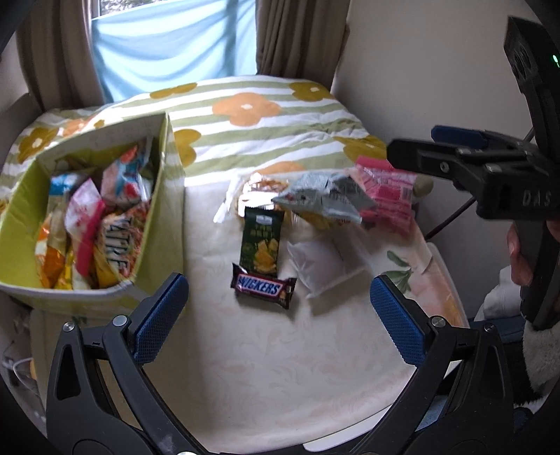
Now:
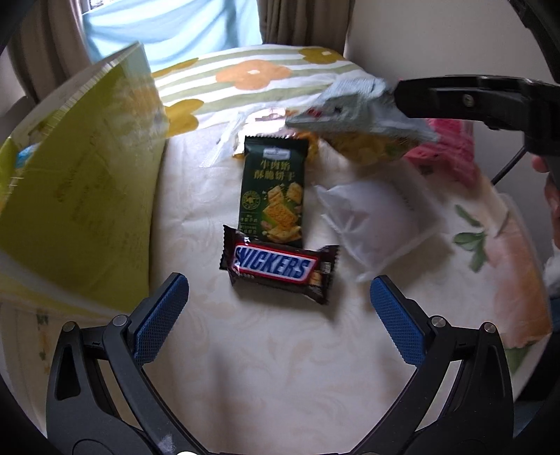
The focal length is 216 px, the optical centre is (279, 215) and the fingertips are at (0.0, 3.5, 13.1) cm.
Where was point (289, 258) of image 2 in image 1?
[268, 283]
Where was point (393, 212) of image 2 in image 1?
[330, 261]
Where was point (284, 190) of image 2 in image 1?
[267, 243]
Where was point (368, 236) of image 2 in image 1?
[313, 274]
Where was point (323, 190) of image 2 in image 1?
[290, 245]
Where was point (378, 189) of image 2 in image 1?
[322, 247]
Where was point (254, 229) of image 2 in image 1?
[249, 265]
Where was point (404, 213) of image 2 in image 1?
[337, 261]
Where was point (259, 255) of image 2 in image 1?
[252, 281]
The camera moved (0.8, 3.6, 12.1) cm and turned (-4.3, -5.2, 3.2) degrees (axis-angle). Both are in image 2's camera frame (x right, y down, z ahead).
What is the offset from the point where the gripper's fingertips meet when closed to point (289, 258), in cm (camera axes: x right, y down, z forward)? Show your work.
Same point in image 1: (268, 283)
Lens distortion: small
With the camera's turn undone = (268, 283) rotated by (4.3, 5.2, -3.2) degrees = (291, 266)
Shift in y = 266 - 258 = 8 px, too small to triangulate
Estimated depth ≈ 13.8 cm
Right of the camera = (x - centre x) * depth / focal length = (289 - 279) * 13.8 / 216 = 0.6 cm
Down from the camera = (y - centre y) * depth / focal length = (258 - 215) * 13.8 / 216 = 2.7 cm
From the fingertips = (right, down, depth) - fingertips = (0.6, 2.7, 13.8) - (0.0, 3.5, 13.1) = (0.6, -0.8, 0.7) cm
If I closed now, would that point be between the fingertips? maybe
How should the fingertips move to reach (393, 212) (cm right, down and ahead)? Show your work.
Same point in image 1: (330, 261)
Lens distortion: too large to triangulate
Estimated depth ≈ 14.1 cm
Right of the camera ≈ 8.3 cm
Down from the camera ≈ -0.2 cm
From the fingertips = (right, down, depth) - fingertips = (8.3, -0.2, 14.1) - (0.0, 3.5, 13.1) = (8.3, -3.7, 1.0) cm
If I closed now, would that point be between the fingertips? no
